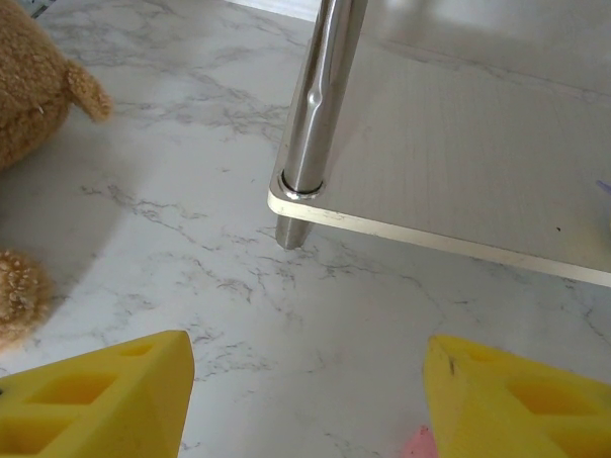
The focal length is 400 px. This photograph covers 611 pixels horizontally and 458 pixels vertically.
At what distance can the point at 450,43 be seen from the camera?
49.8cm

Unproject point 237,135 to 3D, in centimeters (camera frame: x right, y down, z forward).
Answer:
(-6.3, -8.5, 36.4)

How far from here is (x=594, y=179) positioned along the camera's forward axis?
31.0cm

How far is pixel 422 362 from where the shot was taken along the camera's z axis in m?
0.270

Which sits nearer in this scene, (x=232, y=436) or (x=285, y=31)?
(x=232, y=436)

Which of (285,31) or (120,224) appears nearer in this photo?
(120,224)

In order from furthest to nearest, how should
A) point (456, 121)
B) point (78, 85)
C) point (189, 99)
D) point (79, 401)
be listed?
point (189, 99) > point (456, 121) > point (78, 85) > point (79, 401)

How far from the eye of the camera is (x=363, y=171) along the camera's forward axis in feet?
0.894

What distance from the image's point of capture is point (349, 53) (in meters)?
0.175

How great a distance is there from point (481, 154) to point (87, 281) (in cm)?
29.9

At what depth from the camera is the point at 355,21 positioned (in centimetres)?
16.3

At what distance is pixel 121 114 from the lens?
356 millimetres

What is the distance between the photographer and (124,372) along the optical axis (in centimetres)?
7.0

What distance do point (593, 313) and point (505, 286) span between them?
0.075 metres

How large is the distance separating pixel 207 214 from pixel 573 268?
0.856 ft

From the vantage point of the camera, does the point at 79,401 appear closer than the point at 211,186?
Yes

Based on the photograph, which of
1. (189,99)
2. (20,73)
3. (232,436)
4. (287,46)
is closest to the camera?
(232,436)

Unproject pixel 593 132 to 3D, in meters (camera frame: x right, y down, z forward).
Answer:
(0.256, -0.085, 0.348)

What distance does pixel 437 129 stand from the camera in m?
0.313

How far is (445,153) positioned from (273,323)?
17.8cm

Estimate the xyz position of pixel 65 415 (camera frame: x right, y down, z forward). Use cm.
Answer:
(-3.6, 2.8, 5.8)

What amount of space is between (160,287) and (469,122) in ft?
0.895

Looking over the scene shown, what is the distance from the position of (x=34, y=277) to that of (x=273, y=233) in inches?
6.24
